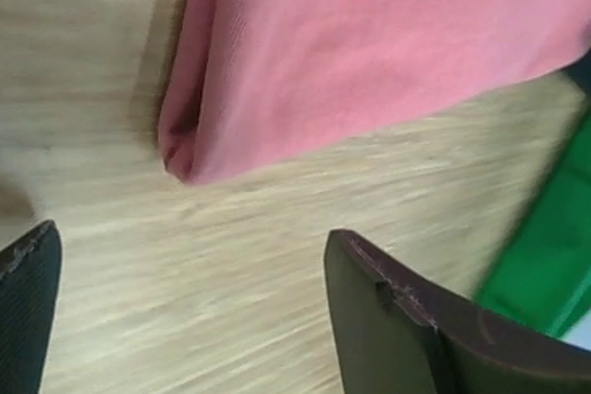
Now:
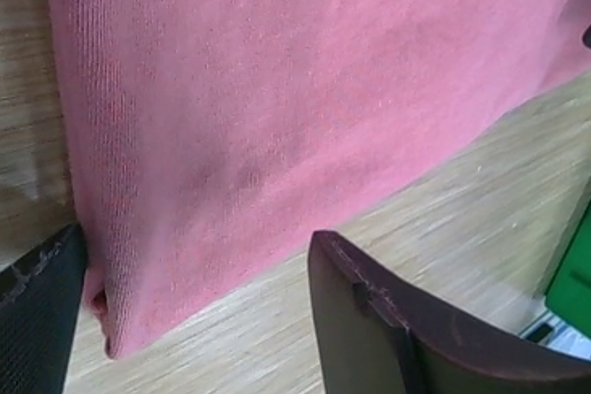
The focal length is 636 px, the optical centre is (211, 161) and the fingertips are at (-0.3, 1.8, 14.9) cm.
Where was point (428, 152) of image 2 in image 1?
[450, 86]
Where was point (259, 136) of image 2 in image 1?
[340, 5]
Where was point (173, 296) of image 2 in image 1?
[249, 135]
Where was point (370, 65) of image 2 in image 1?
out of view
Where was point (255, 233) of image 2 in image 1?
[319, 104]
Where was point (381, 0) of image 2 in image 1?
out of view
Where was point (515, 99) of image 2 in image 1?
[507, 71]
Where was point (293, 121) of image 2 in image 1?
[367, 3]
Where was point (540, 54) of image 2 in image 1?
[532, 36]
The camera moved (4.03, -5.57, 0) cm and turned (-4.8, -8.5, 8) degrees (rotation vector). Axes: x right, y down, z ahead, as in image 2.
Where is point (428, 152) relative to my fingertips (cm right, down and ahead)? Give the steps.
Same point in image 1: (450, 86)
Lens distortion: small
Without the rotation = (450, 86) rotated by (4.8, 8.5, -8) degrees = (552, -18)
Disparity in y = -18 - 152 = -170 px
Pixels from centre = -18 - 161 = -179 px
Depth = (focal length * move down - pixels from centre * move ahead) / disparity = (636 * (-5.57) - (-179) * 0) / (-170) = (-3542.52 - 0) / (-170) = -3542.52 / (-170) = 20.8 cm
Right of the camera = (x - centre x) * depth / focal length = (428 - 211) * 20.8 / 636 = 7.1 cm
Down from the camera = (y - centre y) * depth / focal length = (152 - 161) * 20.8 / 636 = -0.3 cm
From the fingertips = (right, down, depth) - fingertips = (7.1, -0.3, 20.8) - (-0.3, 1.8, 14.9) = (7.4, -2.1, 5.9) cm
Between the fingers? no
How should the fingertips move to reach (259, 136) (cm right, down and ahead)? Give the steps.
Same point in image 1: (340, 5)
Lens distortion: small
Without the rotation = (340, 5) rotated by (4.8, 8.5, -8) degrees = (418, -85)
Disparity in y = -85 - 136 = -221 px
Pixels from centre = -85 - 161 = -246 px
Depth = (focal length * move down - pixels from centre * move ahead) / disparity = (636 * (-5.57) - (-246) * 0) / (-221) = (-3542.52 - 0) / (-221) = -3542.52 / (-221) = 16.0 cm
Right of the camera = (x - centre x) * depth / focal length = (259 - 211) * 16.0 / 636 = 1.2 cm
Down from the camera = (y - centre y) * depth / focal length = (136 - 161) * 16.0 / 636 = -0.6 cm
From the fingertips = (right, down, depth) - fingertips = (1.2, -0.6, 16.0) - (-0.3, 1.8, 14.9) = (1.5, -2.4, 1.1) cm
Between the fingers? no
